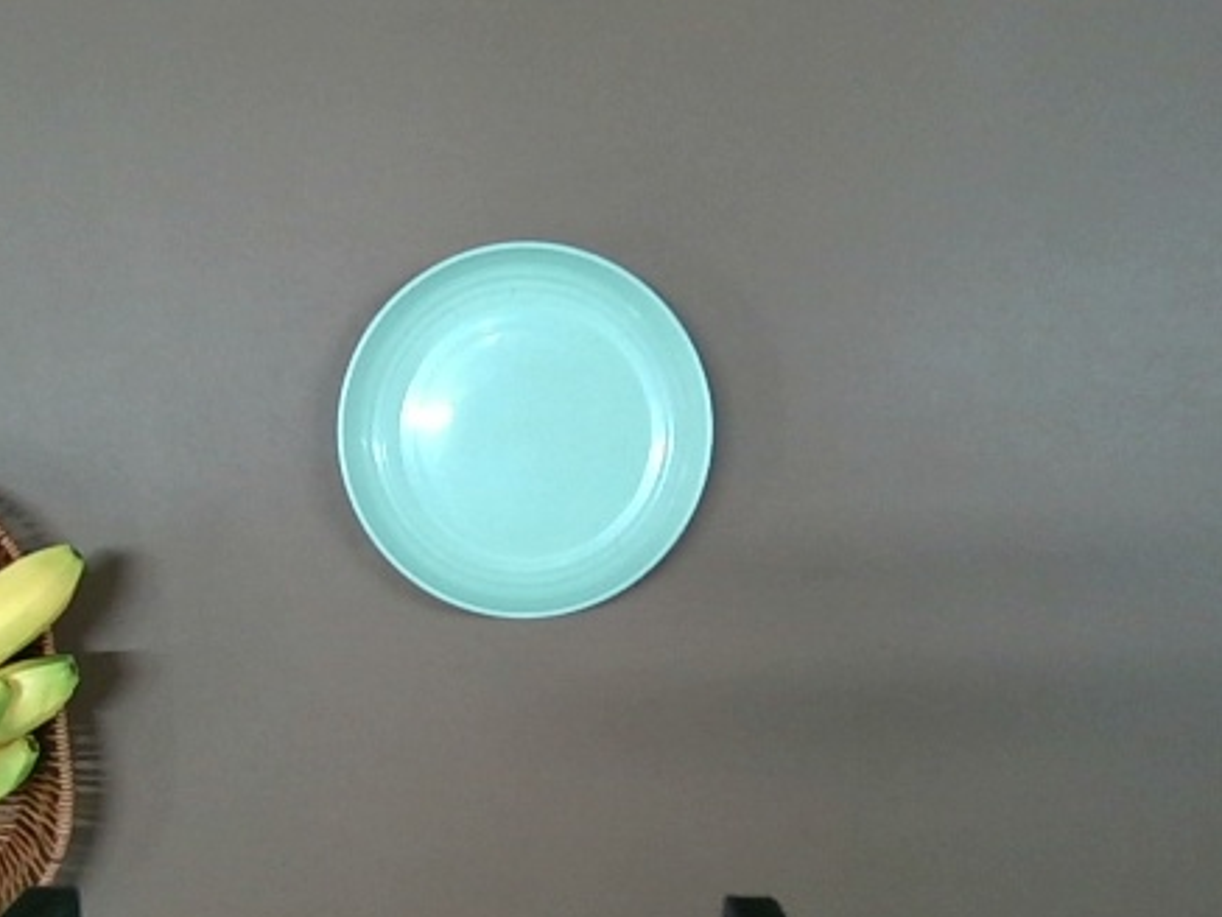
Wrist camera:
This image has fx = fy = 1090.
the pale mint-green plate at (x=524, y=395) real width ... 20 cm
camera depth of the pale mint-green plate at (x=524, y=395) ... 59 cm
